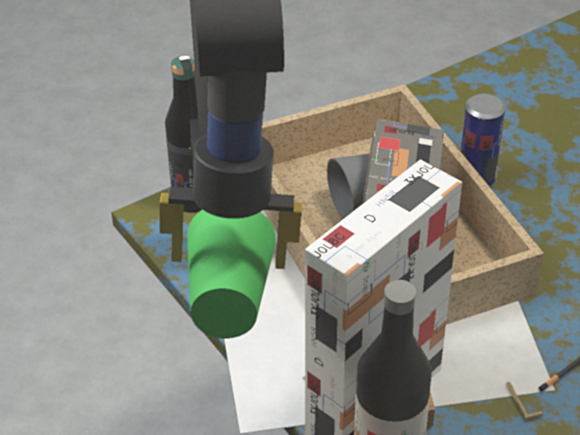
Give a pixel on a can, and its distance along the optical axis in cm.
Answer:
(483, 134), 167.9 cm

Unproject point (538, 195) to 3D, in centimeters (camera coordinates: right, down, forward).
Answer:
(34.7, -3.1, 174.4)

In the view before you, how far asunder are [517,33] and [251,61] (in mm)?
2604

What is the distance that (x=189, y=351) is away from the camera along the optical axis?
2651 millimetres

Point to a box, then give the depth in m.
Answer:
[357, 281], 1.230 m

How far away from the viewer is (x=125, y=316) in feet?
8.94

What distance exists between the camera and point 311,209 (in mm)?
1720

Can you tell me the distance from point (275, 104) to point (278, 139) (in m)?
1.52

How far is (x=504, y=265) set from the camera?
1.54 meters

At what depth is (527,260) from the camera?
1.55 m

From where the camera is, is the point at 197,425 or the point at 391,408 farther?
the point at 197,425

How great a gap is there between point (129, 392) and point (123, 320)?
8.03 inches

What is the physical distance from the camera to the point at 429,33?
3510mm

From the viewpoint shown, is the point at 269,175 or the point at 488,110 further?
the point at 488,110

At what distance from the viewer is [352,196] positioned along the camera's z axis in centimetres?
164.5

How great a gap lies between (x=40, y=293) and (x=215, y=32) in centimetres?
187.1

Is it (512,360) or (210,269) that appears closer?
(210,269)

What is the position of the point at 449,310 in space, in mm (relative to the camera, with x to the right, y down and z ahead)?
(198, 115, 1549)

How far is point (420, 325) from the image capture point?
1400 millimetres
